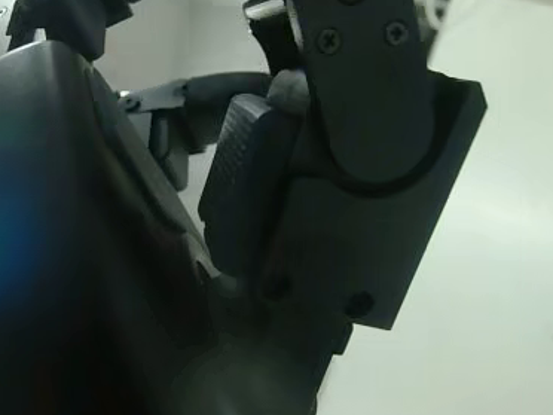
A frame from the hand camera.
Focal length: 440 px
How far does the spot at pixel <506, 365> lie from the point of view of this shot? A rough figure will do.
25 centimeters
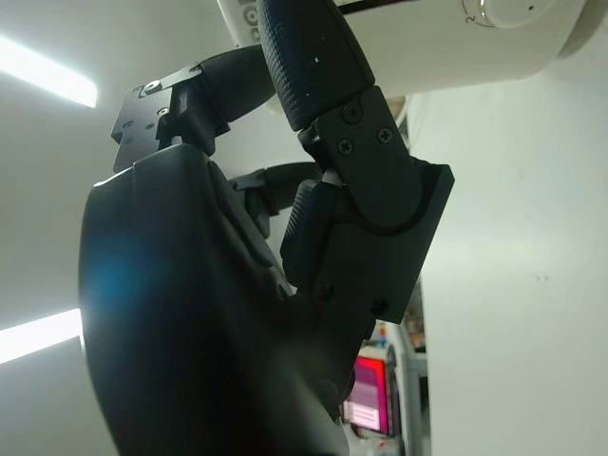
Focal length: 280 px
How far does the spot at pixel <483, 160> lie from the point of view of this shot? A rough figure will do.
26 centimeters
